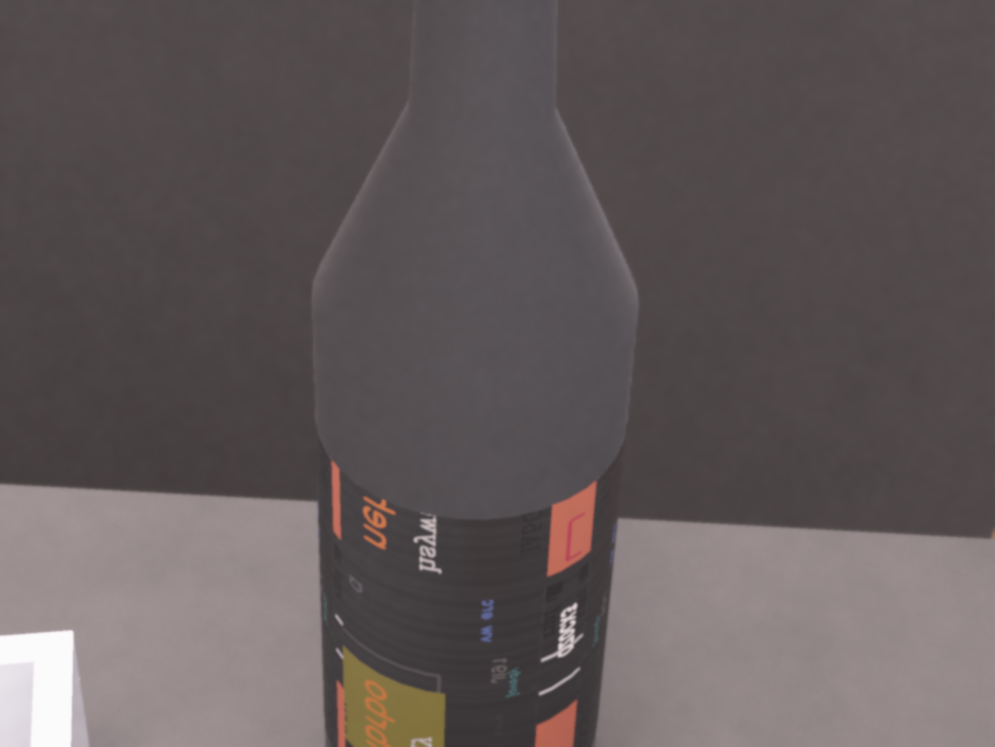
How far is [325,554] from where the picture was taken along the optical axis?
519 millimetres

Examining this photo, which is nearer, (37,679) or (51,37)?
(37,679)

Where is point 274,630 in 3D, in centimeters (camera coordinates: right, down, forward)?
(-7.0, 8.1, 65.0)

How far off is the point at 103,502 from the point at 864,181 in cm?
40.5

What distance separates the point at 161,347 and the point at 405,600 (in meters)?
0.541

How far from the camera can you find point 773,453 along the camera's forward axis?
104.3 cm

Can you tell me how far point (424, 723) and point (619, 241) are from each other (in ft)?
1.537

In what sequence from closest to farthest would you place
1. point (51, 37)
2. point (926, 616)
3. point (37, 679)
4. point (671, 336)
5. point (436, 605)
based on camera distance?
1. point (436, 605)
2. point (37, 679)
3. point (926, 616)
4. point (51, 37)
5. point (671, 336)

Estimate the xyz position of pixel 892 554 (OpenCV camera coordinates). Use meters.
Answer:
(0.130, 0.060, 0.684)

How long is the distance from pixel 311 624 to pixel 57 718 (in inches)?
5.47

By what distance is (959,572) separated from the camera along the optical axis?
2.229 feet

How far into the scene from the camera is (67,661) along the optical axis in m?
0.538

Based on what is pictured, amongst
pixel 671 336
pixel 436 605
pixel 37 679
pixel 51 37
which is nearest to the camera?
pixel 436 605

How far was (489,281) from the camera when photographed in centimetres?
44.5

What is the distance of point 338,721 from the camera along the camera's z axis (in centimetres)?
55.1

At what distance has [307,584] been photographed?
66.5 centimetres

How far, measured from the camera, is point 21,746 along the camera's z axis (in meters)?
0.559

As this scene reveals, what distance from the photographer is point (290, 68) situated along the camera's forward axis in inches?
35.79

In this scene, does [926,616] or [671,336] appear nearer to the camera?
[926,616]

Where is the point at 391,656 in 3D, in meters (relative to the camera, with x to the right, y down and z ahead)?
(-0.026, 0.070, 0.513)

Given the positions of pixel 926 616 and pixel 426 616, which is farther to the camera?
pixel 926 616

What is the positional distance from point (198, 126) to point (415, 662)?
0.472 m

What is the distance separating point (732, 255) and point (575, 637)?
0.469 metres
